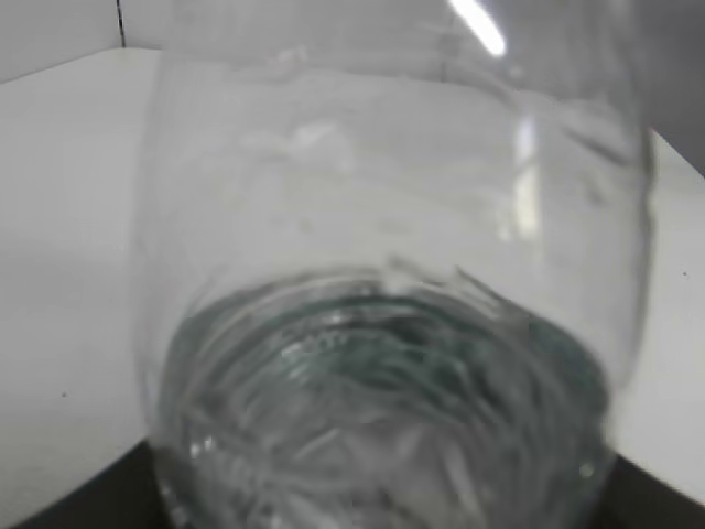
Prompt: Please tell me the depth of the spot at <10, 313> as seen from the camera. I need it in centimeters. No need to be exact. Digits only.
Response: 20

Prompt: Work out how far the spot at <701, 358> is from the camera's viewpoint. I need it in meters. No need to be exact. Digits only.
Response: 0.21

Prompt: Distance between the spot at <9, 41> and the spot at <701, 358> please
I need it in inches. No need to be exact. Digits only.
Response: 22

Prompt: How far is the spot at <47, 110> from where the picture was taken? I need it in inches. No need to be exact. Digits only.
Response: 17

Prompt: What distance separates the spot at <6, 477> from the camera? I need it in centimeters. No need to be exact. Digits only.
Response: 14

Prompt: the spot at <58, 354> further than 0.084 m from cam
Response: Yes

